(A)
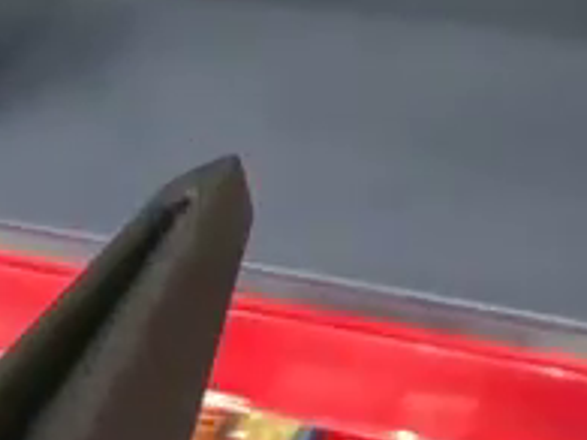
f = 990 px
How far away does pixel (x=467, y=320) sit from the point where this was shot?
Seen from the camera, pixel (x=467, y=320) lies at a depth of 292 millimeters.
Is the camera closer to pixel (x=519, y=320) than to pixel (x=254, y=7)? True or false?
true
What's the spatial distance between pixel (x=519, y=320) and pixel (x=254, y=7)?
From pixel (x=519, y=320) to pixel (x=254, y=7) it is 203 millimeters.
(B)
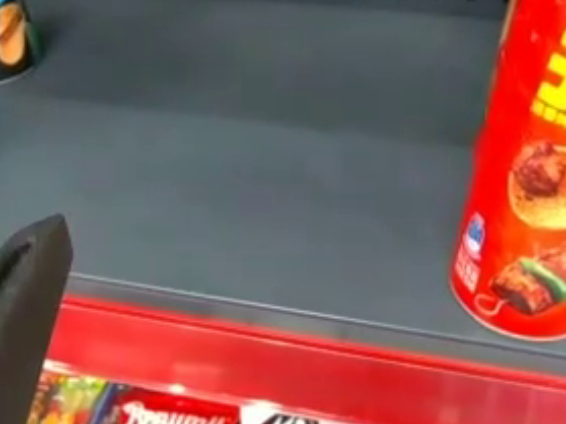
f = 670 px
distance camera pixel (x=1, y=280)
Relative to the camera, pixel (x=1, y=280) sits at a depth of 103 millimeters.
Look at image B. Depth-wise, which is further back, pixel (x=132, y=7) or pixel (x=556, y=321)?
From the camera's viewpoint, the farther of pixel (x=132, y=7) and pixel (x=556, y=321) is pixel (x=132, y=7).
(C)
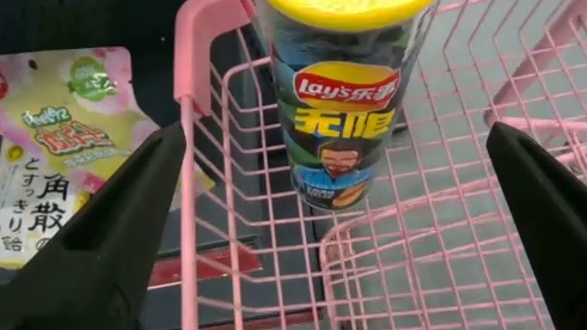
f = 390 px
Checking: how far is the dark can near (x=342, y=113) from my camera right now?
The distance between the lens and the dark can near (x=342, y=113) is 181 millimeters.
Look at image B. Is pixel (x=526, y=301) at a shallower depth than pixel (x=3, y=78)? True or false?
true
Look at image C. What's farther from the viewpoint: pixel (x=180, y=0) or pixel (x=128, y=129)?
Depth comparison of pixel (x=180, y=0) and pixel (x=128, y=129): the farther is pixel (x=180, y=0).
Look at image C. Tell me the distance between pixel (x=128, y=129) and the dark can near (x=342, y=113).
In the real scene, pixel (x=128, y=129) and the dark can near (x=342, y=113) are separated by 213 millimeters, point to point.
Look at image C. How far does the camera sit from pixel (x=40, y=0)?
In camera coordinates, pixel (x=40, y=0) has a depth of 453 millimeters.
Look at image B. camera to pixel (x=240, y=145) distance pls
The camera sees pixel (x=240, y=145) at a depth of 383 millimeters.
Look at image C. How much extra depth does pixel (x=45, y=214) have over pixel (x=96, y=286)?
The depth of pixel (x=45, y=214) minus the depth of pixel (x=96, y=286) comes out to 383 millimeters.
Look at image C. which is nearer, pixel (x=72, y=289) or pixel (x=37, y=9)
Of pixel (x=72, y=289) and pixel (x=37, y=9), the camera is closer to pixel (x=72, y=289).
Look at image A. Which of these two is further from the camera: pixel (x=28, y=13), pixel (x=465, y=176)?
Depth comparison of pixel (x=28, y=13) and pixel (x=465, y=176): the farther is pixel (x=28, y=13).
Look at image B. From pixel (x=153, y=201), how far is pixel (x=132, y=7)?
The Euclidean distance from pixel (x=153, y=201) to pixel (x=132, y=7) measures 225 millimeters.
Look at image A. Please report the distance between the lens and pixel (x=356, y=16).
Pixel (x=356, y=16) sits 415 millimeters from the camera.
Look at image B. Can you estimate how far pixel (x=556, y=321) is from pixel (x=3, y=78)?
Straight-line distance, pixel (x=3, y=78) to pixel (x=556, y=321): 357 millimeters.
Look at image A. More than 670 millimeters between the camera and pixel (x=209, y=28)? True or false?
false
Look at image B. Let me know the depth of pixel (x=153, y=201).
The distance between the camera and pixel (x=153, y=201) comes out to 348 millimeters.
